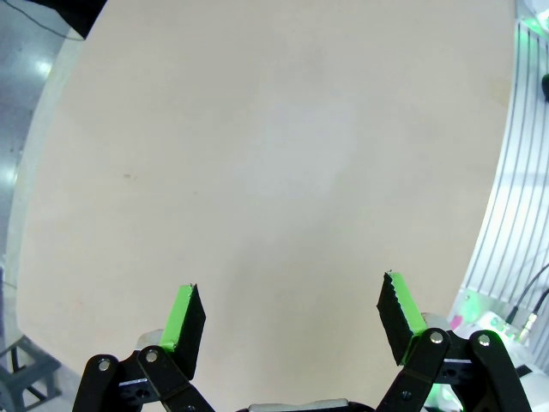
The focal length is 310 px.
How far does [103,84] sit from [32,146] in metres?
1.412

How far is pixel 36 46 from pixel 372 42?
2.037 meters

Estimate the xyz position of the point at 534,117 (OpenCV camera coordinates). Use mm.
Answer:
(531, -190, 451)

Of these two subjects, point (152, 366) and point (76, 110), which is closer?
point (152, 366)

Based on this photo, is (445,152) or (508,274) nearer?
(445,152)

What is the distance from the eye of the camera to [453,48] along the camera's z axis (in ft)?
1.102

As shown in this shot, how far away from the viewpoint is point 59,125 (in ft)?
1.204

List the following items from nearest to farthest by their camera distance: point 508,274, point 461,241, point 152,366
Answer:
point 152,366 → point 461,241 → point 508,274

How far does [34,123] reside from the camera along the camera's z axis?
128.6cm

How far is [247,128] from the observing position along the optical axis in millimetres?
351

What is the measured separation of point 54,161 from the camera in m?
0.367

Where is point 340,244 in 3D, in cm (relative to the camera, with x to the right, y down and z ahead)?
(7.5, 3.8, 34.5)

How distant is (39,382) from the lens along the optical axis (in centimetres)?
116.2

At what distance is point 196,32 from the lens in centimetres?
35.6

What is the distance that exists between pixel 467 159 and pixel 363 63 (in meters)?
0.177

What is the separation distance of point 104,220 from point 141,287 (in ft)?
0.328

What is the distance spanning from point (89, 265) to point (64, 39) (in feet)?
5.545

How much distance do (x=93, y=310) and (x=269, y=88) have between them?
1.223ft

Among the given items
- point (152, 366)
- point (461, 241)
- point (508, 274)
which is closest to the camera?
point (152, 366)

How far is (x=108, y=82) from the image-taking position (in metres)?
0.363

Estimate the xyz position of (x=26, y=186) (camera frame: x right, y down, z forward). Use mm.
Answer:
(-1320, -127, 1277)

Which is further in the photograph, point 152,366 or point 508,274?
point 508,274

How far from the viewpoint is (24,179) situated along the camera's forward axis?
1280 millimetres
